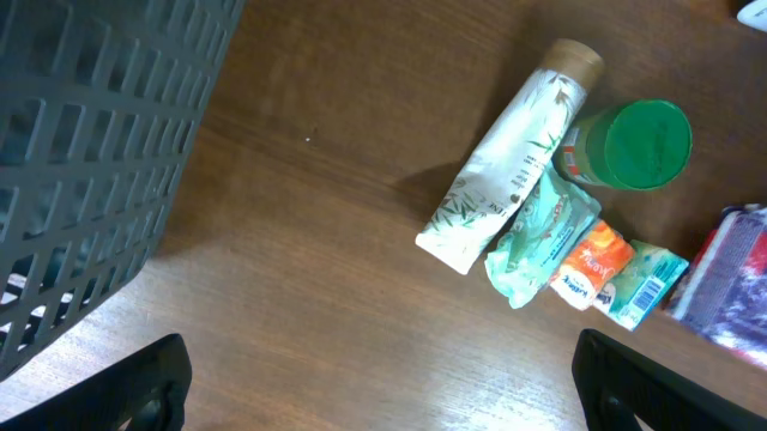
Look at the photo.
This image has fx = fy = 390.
What's the offset between my fingertips and the grey basket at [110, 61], per axis of my own frame in inches? Leave out the unit. Positive means right and up and forward.
Answer:
[-4.8, 2.3, 4.5]
How big is the sideways gap from the hand to the blue-green packet at [557, 214], and which way in inches? Leave out the unit. Use signs: + is right.
Answer:
5.8
I need to line up with the lid at [648, 143]. How far sideways in inches? Leave out the unit. Positive means right.
Answer:
7.6
what's the forward distance to the blue-green packet at [557, 214] from the fingertips along the gripper's axis
(Unit: inches) Leave out the unit.
Answer:
8.9
